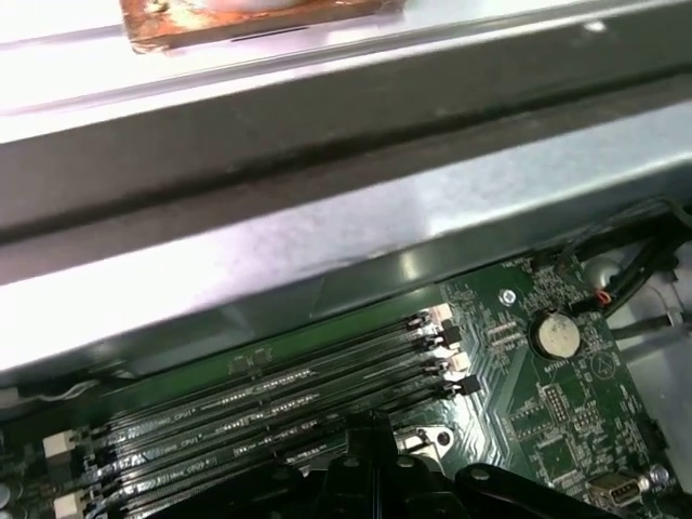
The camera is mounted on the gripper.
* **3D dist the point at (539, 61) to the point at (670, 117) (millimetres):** 17
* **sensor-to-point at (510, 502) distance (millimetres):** 90
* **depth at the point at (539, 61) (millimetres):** 44
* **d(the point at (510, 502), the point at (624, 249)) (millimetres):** 192
